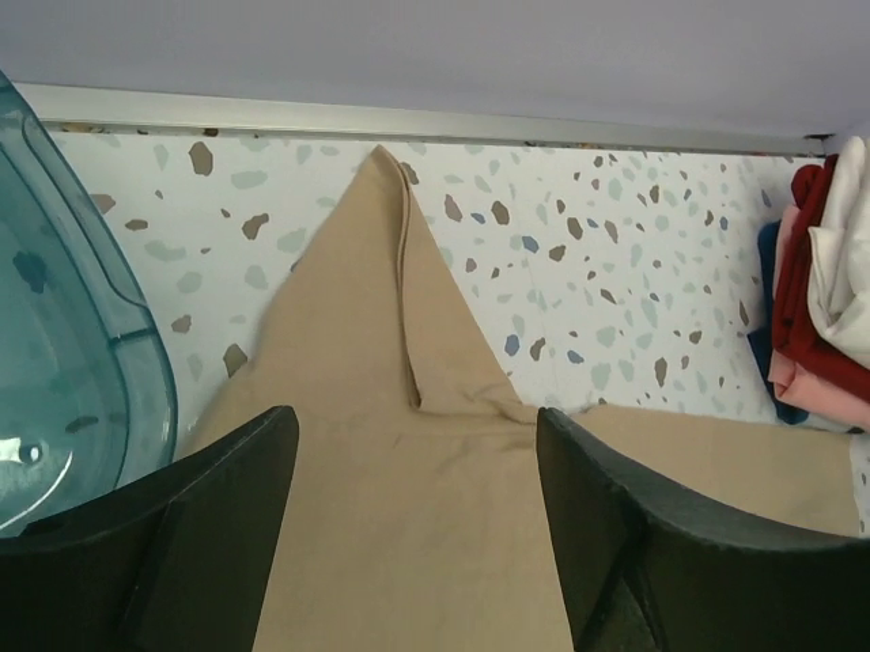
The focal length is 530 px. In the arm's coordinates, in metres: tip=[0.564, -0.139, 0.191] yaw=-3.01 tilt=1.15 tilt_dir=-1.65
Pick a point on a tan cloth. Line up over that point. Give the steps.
Tan cloth: pixel (415, 549)
Spot straight below the gripper: (295, 444)
Offset right in the picture ≈ 0.075 m
Offset up in the picture ≈ -0.058 m
Picture right, in the arm's axes = (cos(yaw), sin(yaw)) = (cos(-3.01), sin(-3.01)) = (-0.991, -0.131)
Picture up, in the arm's axes = (-sin(yaw), cos(yaw)) = (0.131, -0.991)
Move = offset right × picture right + offset up × picture up = 0.075 × (-0.991, -0.131) + (-0.058) × (0.131, -0.991) = (-0.082, 0.048) m
Goal = tip + move = (0.564, -0.139) + (-0.082, 0.048) = (0.482, -0.091) m
Distance to move = √((-0.082)² + 0.048²) = 0.095 m
Lined up before moving (within 0.02 m)? 0.095 ≥ 0.02, so no
